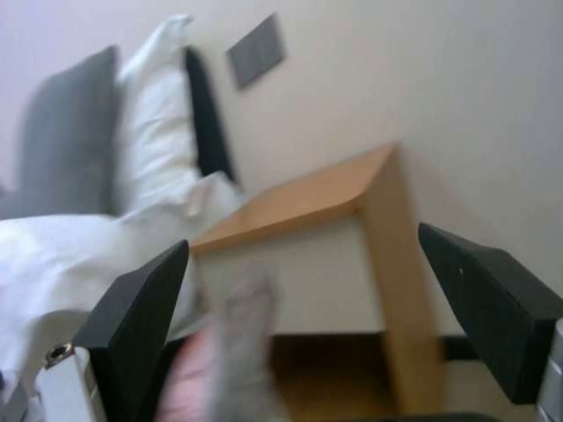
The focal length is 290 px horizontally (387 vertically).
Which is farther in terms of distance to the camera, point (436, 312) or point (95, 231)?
point (436, 312)

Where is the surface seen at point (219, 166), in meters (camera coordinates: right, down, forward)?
(-0.197, -0.108, 0.892)

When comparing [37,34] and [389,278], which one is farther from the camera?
[37,34]

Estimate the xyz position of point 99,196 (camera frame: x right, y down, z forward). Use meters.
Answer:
(-0.441, -0.031, 0.683)

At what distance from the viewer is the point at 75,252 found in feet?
1.334

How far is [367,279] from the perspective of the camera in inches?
16.60

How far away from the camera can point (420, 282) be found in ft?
2.064

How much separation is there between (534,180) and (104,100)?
0.972 metres

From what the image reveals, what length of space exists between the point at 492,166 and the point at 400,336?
0.352 m

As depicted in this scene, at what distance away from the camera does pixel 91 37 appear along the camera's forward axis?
1.127 m

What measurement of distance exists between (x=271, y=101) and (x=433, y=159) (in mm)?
428

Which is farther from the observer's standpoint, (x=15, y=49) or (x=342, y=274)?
(x=15, y=49)

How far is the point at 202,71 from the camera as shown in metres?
0.868

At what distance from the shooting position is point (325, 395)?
67.7cm

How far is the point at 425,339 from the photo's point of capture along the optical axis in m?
0.592

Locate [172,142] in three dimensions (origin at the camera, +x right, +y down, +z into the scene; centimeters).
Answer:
(-30.0, -14.6, 78.2)

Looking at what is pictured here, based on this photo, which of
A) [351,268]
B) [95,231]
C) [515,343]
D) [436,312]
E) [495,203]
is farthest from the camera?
[436,312]

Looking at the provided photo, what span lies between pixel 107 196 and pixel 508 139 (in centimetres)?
91.2

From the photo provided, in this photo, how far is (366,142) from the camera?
0.698 metres

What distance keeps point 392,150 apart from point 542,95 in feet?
0.867

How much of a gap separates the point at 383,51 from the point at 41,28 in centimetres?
151.3

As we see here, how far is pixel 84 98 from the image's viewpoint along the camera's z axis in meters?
0.682

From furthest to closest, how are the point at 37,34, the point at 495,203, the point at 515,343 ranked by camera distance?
the point at 37,34 > the point at 495,203 > the point at 515,343
